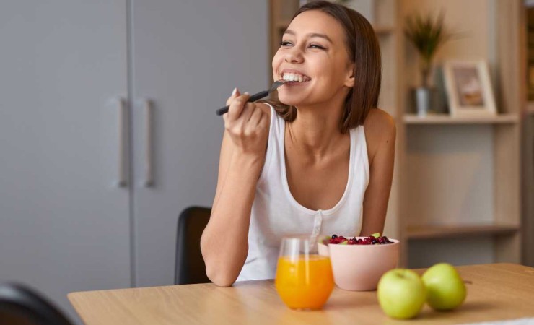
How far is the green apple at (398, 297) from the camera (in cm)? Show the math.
Edges: (400, 268), (400, 319)
Actual size ~ 8.0 cm
Size in pixels = 319 - 268 = 51 px
Focal length ~ 720 px
Depth = focal length * actual size / size in pixels = 720 * 8.0 / 51 = 112.9 cm
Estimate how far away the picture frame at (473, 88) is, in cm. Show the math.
Edges: (470, 60), (470, 118)
Actual size ~ 26.9 cm
Size in pixels = 118 - 60 = 58 px
Depth = focal length * actual size / size in pixels = 720 * 26.9 / 58 = 333.9 cm
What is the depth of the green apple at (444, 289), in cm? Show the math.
Edges: (444, 262), (444, 310)
Actual size ~ 7.9 cm
Size in pixels = 310 - 262 = 48 px
Depth = focal length * actual size / size in pixels = 720 * 7.9 / 48 = 118.5 cm
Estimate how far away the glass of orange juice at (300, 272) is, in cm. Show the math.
Edges: (304, 235), (304, 310)
Actual size ~ 12.1 cm
Size in pixels = 310 - 235 = 75 px
Depth = focal length * actual size / size in pixels = 720 * 12.1 / 75 = 116.2 cm
